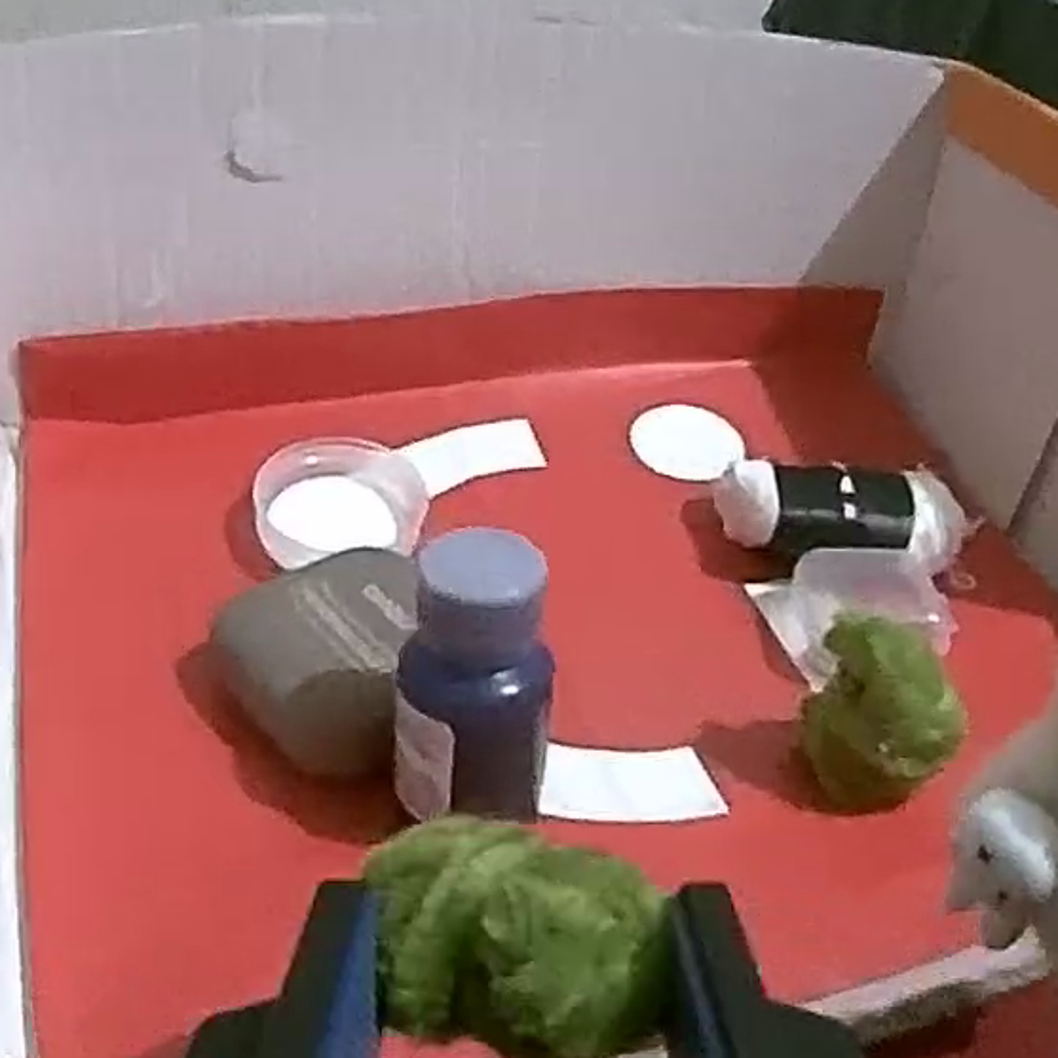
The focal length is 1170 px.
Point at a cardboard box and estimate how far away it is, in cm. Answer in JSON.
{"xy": [445, 143], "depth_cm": 28.2}
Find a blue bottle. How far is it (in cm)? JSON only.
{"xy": [477, 675], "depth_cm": 19.0}
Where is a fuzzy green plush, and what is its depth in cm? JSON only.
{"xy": [511, 941], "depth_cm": 10.8}
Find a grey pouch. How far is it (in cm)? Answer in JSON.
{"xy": [312, 646], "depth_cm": 22.2}
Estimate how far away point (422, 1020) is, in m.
0.112
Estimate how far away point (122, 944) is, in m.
0.189
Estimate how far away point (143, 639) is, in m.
0.245
